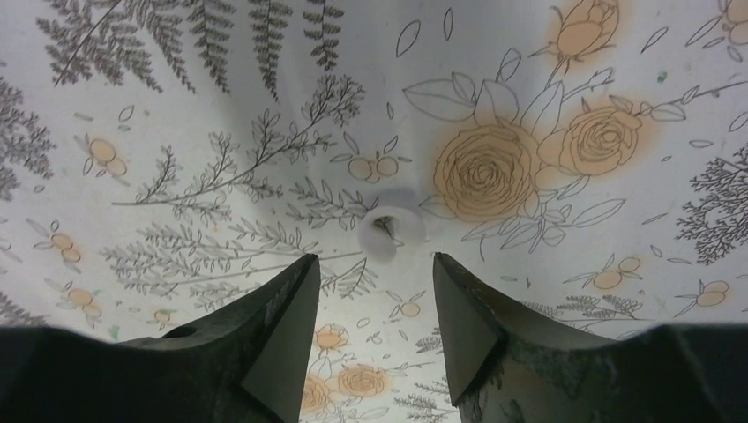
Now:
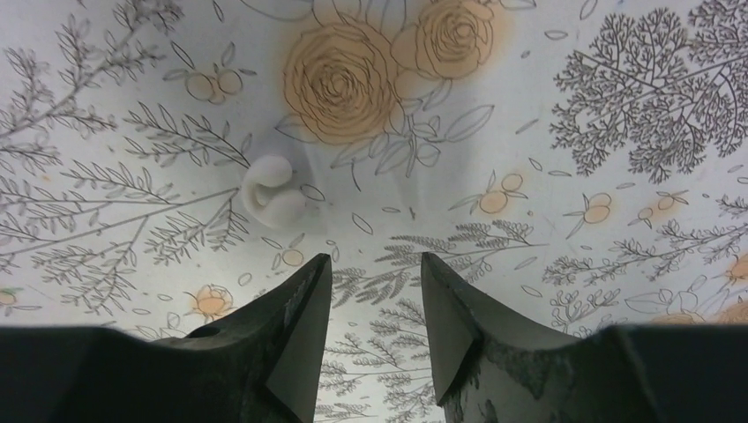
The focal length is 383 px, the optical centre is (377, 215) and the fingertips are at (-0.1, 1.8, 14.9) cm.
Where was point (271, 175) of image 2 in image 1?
[406, 242]
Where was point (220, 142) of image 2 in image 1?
[367, 212]
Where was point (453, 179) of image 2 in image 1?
[573, 257]
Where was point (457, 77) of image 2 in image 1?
[595, 174]
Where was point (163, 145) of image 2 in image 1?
[318, 212]
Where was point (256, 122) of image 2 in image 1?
[403, 199]
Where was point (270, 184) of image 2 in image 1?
[403, 248]
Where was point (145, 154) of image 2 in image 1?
[301, 217]
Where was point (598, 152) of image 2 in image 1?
[723, 245]
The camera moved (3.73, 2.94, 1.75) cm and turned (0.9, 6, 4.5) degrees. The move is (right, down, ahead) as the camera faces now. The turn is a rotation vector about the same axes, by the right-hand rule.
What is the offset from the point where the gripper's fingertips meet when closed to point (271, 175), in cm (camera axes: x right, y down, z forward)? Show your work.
Match in image 1: (406, 242)
Lens distortion: small
With the camera's turn undone = (406, 242) rotated by (-0.9, -6, -4.5) degrees = (368, 247)
Parallax in x = 368 - 271 = 97 px
Pixels from centre = 368 - 377 = -9 px
Depth = (focal length * move right - pixels from centre * move ahead) / parallax = (383 * 3.73 - (-9) * 1.75) / 97 = (1428.59 - (-15.75)) / 97 = 1444.34 / 97 = 14.9 cm
Right of the camera = (x - centre x) * depth / focal length = (271 - 377) * 14.9 / 383 = -4.1 cm
Down from the camera = (y - centre y) * depth / focal length = (175 - 215) * 14.9 / 383 = -1.6 cm
Offset = (right, down, depth) - fingertips = (-4.1, -1.6, 14.9) - (-0.1, 1.8, 14.9) = (-4.0, -3.4, 0.0) cm
Is that point where the fingertips would close? no
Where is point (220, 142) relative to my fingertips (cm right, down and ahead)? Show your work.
Match in image 1: (367, 212)
Lens distortion: small
With the camera's turn undone = (367, 212) rotated by (-0.9, -6, -4.5) degrees = (327, 220)
Parallax in x = 327 - 220 = 107 px
Pixels from centre = 327 - 377 = -50 px
Depth = (focal length * move right - pixels from centre * move ahead) / parallax = (383 * 3.73 - (-50) * 1.75) / 107 = (1428.59 - (-87.5)) / 107 = 1516.09 / 107 = 14.2 cm
Right of the camera = (x - centre x) * depth / focal length = (220 - 377) * 14.2 / 383 = -5.8 cm
Down from the camera = (y - centre y) * depth / focal length = (142 - 215) * 14.2 / 383 = -2.7 cm
Offset = (right, down, depth) - fingertips = (-5.8, -2.7, 14.2) - (-0.1, 1.8, 14.9) = (-5.7, -4.5, -0.7) cm
Is that point where the fingertips would close? no
